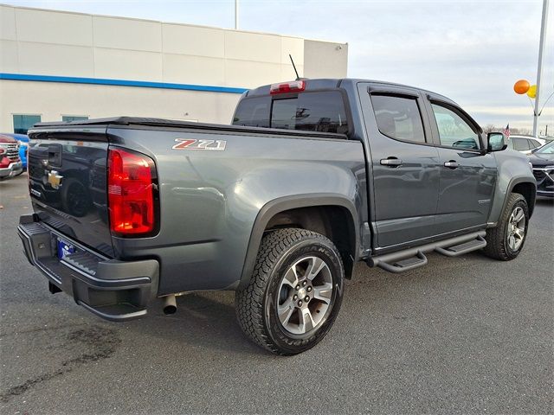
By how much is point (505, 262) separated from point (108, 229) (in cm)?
483

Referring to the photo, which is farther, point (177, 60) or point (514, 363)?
point (177, 60)

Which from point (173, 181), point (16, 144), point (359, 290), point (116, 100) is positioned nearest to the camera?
point (173, 181)

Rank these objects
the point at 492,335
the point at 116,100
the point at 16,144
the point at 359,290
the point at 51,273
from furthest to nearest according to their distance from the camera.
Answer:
1. the point at 116,100
2. the point at 16,144
3. the point at 359,290
4. the point at 492,335
5. the point at 51,273

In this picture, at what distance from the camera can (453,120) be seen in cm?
452

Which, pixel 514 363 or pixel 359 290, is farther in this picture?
pixel 359 290

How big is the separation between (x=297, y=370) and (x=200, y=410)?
705 millimetres

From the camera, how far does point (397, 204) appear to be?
12.0ft

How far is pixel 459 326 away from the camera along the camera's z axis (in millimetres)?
3471

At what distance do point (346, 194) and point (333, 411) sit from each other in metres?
1.47

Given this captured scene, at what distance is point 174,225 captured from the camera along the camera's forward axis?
234 cm

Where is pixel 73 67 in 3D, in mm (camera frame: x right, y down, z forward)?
(-9893, -6827, 20656)

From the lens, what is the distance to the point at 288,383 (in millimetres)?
2648

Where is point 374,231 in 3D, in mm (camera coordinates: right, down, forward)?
(803, 196, 3512)

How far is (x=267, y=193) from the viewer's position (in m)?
2.69

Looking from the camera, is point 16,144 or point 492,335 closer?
point 492,335

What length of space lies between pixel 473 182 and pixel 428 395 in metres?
2.66

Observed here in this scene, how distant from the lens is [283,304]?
294 cm

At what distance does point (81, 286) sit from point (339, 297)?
1.76 m

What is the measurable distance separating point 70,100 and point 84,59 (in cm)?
214

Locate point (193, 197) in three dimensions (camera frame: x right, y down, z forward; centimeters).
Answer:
(-47, -6, 238)

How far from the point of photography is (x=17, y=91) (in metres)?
20.0

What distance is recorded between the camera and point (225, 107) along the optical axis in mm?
23875
